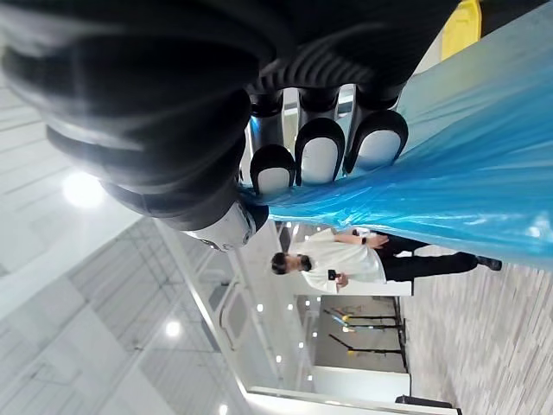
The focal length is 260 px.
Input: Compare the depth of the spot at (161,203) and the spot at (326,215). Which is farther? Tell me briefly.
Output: Farther: the spot at (326,215)
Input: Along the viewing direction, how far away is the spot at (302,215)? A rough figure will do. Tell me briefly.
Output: The camera is 13 cm from the spot at (302,215).
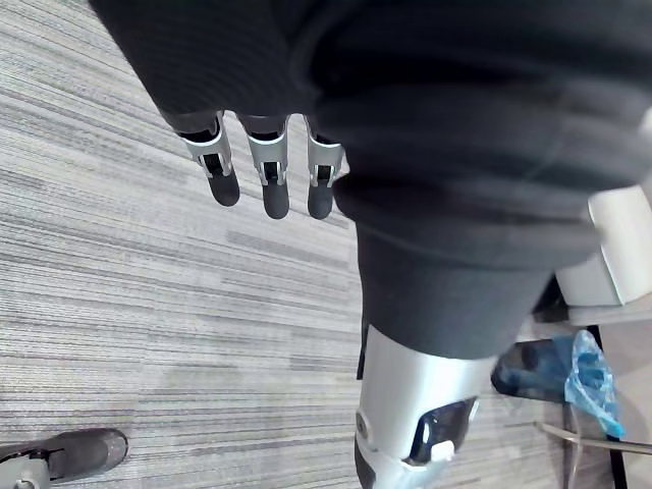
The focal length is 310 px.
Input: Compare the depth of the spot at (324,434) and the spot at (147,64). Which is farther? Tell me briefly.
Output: Farther: the spot at (324,434)
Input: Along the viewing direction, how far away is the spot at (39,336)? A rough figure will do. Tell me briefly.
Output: The camera is 46 cm from the spot at (39,336).
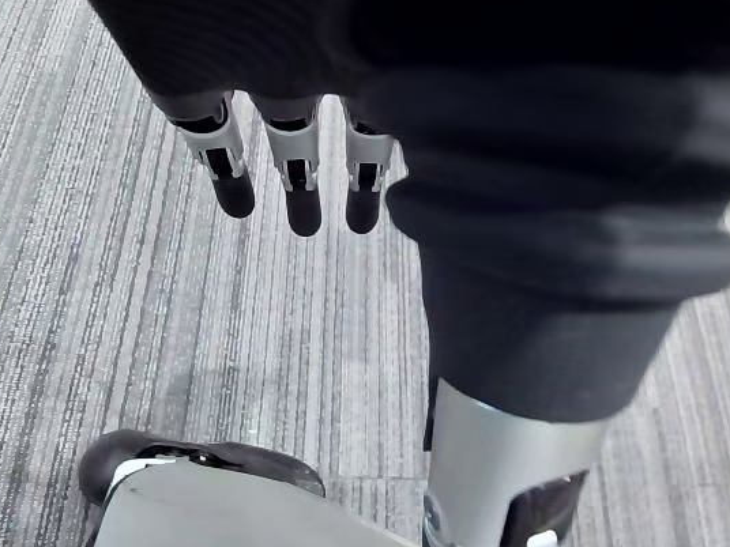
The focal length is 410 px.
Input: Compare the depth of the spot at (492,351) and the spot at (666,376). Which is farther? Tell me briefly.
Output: Farther: the spot at (666,376)
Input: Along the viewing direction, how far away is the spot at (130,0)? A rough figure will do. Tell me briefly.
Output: The camera is 6 cm from the spot at (130,0).
